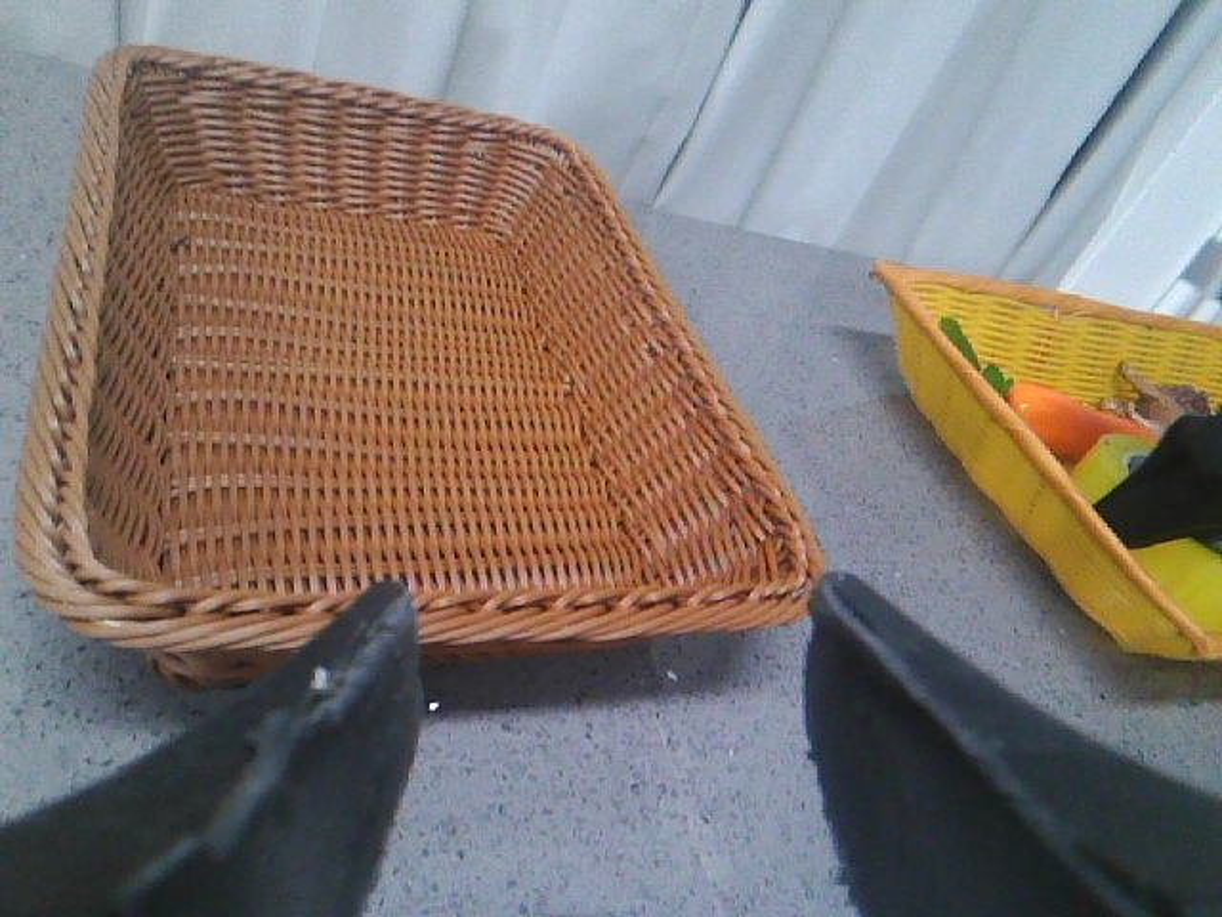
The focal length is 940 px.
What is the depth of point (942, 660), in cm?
9.0
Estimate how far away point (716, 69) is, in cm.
61.6
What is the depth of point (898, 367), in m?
0.620
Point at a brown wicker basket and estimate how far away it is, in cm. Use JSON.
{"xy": [382, 383], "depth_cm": 39.5}
